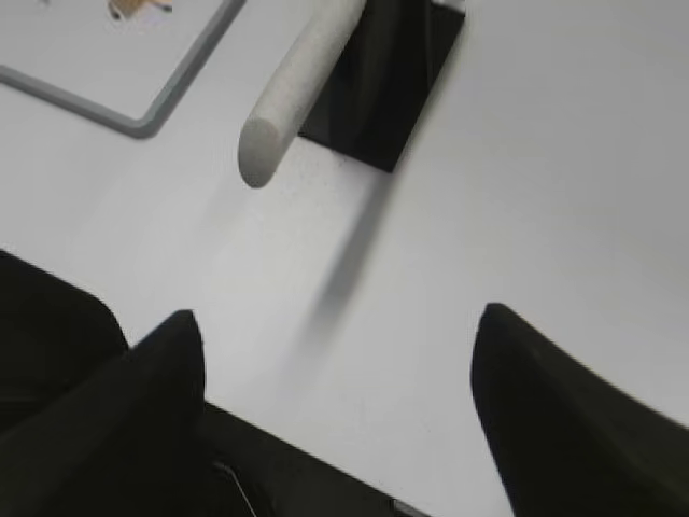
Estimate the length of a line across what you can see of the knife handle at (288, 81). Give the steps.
True size: about 2.1 cm
Edge pixels: (273, 73), (316, 98)
Size in pixels = sqrt((316 - 273)^2 + (98 - 73)^2) = 50 px
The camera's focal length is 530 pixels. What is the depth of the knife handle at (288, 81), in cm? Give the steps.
Depth = focal length * true size / size in pixels = 530 * 2.1 / 50 = 22.3 cm
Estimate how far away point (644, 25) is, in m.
0.434
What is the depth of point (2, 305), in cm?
33.0
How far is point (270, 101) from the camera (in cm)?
21.4
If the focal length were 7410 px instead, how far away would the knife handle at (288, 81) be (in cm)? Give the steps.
Depth = focal length * true size / size in pixels = 7410 * 2.1 / 50 = 311.2 cm
